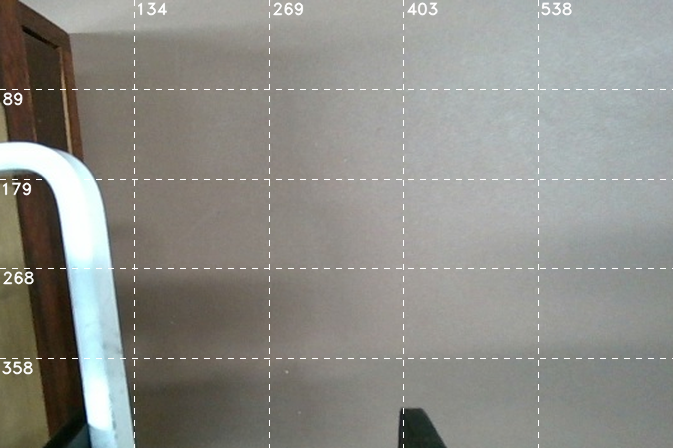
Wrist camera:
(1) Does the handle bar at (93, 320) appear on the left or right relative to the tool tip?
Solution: left
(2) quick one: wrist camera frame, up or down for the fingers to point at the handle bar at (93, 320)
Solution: up
